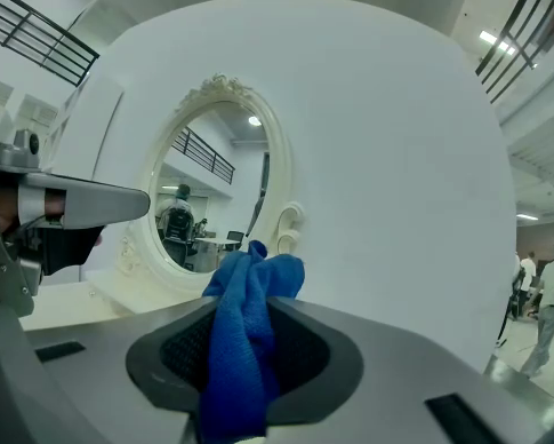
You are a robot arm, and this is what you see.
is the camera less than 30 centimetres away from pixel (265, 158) no
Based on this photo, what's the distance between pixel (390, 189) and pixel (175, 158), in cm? about 64.9 centimetres
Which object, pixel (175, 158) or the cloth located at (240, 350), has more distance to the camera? pixel (175, 158)
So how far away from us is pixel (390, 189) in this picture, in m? about 0.388 metres
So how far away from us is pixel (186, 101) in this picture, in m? about 0.473 metres
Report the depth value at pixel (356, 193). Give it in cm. about 39.9 centimetres
